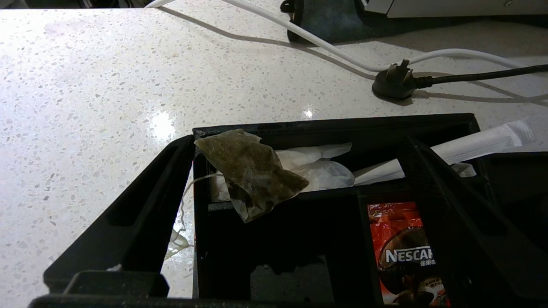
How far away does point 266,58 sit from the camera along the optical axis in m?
0.287

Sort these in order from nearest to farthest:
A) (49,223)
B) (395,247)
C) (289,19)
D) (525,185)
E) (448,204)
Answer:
(448,204) < (395,247) < (49,223) < (525,185) < (289,19)

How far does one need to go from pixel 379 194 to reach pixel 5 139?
0.913ft

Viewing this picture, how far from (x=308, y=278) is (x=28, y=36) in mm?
334

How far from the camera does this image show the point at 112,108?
0.778 ft

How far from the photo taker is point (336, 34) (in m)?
0.309

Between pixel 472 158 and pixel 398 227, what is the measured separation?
5.9 centimetres

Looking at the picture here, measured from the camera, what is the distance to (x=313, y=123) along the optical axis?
0.148 m

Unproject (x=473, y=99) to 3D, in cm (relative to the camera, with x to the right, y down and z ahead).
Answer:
(21.8, -6.3, 30.5)

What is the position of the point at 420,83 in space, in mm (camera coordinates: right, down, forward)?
(144, -74, 278)

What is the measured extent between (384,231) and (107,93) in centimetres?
24.9

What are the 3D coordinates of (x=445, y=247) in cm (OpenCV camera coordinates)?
(5.2, 2.8, 8.5)

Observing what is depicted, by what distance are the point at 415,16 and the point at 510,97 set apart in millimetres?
142

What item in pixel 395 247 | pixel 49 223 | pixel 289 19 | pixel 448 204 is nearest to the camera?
pixel 448 204

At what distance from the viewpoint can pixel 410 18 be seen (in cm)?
33.9

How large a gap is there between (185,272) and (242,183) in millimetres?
108

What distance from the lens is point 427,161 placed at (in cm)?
10.2

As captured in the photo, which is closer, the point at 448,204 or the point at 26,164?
the point at 448,204

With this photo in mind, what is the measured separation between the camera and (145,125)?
9.25 inches

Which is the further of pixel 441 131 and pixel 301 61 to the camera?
pixel 301 61

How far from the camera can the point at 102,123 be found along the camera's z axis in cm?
23.0

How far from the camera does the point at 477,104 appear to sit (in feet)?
0.991

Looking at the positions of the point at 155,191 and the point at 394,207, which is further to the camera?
the point at 394,207
